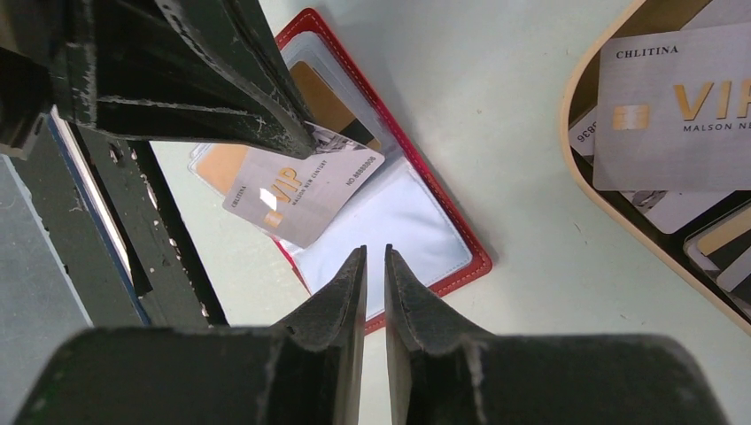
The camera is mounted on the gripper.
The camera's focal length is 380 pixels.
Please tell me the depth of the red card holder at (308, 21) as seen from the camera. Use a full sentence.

Relative to the camera, the red card holder sits at a depth of 0.188 metres.

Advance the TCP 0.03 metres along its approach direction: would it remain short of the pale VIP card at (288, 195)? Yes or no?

yes

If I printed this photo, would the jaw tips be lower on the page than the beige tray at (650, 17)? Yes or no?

Yes.

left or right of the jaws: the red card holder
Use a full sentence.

To center on the red card holder, the arm must translate left.

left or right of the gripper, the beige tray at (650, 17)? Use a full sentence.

In the photo, the beige tray is found to the right of the gripper.

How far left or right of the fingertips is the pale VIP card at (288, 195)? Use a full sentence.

I need to move sideways to line up with the pale VIP card at (288, 195), and the move is 0.045 metres left.

